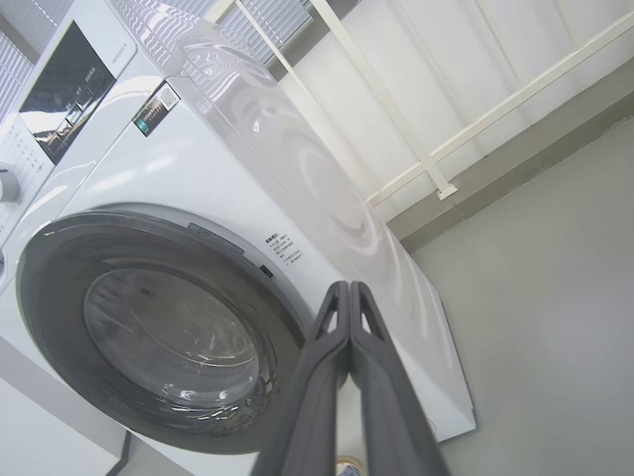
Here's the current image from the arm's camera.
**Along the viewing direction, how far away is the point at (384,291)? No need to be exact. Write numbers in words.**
Fifty-three centimetres

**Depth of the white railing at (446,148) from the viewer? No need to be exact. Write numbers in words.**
One hundred ten centimetres

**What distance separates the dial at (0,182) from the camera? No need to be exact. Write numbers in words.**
Forty-four centimetres

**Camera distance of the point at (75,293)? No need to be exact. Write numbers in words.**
Forty-nine centimetres

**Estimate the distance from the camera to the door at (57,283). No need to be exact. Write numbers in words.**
Forty-eight centimetres

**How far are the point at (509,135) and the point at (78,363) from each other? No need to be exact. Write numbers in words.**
One hundred forty centimetres

